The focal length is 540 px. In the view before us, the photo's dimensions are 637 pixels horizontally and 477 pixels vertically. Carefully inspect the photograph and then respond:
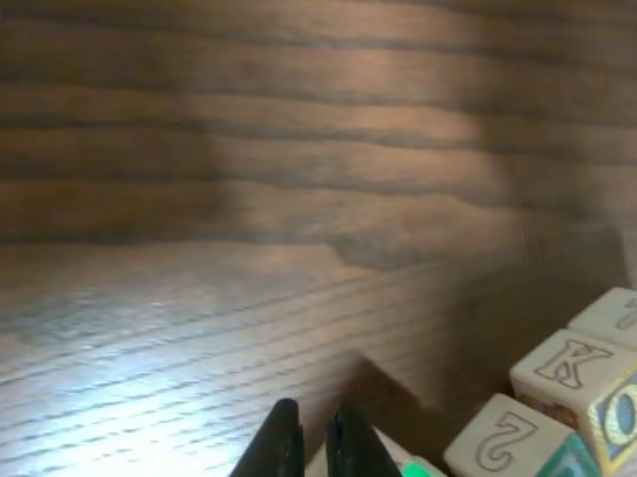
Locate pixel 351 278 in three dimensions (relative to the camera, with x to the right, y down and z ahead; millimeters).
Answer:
(9, 11, 151)

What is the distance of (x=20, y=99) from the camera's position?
0.111 meters

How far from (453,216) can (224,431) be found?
0.299 ft

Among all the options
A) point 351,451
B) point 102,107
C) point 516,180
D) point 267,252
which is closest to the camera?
point 351,451

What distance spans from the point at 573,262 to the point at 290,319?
110 millimetres

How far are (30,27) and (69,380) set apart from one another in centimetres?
7.8

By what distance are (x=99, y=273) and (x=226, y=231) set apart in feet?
0.103

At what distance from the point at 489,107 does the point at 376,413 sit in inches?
3.94

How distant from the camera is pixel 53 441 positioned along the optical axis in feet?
0.398

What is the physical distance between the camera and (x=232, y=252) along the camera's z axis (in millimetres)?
135

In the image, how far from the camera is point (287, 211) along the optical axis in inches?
5.53

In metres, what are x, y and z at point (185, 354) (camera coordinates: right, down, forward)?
(-0.033, 0.029, 0.133)

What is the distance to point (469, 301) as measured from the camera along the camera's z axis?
0.565 ft

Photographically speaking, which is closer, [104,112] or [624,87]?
[104,112]

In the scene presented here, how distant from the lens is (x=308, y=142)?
0.462 ft

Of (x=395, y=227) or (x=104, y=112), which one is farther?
(x=395, y=227)

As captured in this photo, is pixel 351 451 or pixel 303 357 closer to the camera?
pixel 351 451

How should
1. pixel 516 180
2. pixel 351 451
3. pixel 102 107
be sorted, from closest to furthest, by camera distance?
pixel 351 451 < pixel 102 107 < pixel 516 180

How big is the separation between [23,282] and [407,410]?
11.4cm

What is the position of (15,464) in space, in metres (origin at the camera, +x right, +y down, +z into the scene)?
(-0.068, 0.051, 0.118)

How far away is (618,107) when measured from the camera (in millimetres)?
192

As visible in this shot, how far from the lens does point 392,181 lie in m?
0.154

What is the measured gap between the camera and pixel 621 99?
7.59 inches
